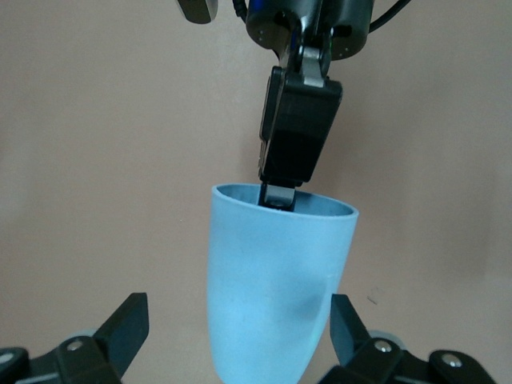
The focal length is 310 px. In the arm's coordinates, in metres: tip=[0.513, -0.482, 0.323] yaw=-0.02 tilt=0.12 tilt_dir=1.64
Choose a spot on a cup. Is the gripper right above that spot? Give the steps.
Cup: at (276, 262)
Going straight down, the gripper lands at: (240, 306)
Offset right in the picture ≈ 0.020 m
Offset up in the picture ≈ 0.026 m
Picture right, in the arm's axes = (cos(yaw), sin(yaw)) = (cos(-0.02), sin(-0.02)) = (1.000, -0.020)
Picture up, in the arm's axes = (-sin(yaw), cos(yaw)) = (0.020, 1.000)
Move = offset right × picture right + offset up × picture up = 0.020 × (1.000, -0.020) + 0.026 × (0.020, 1.000) = (0.021, 0.026) m
Goal = tip + move = (0.513, -0.482) + (0.021, 0.026) = (0.534, -0.456) m
Length of the move = √(0.021² + 0.026²) = 0.033 m
Lined up (within 0.02 m)? 0.033 ≥ 0.02, so no
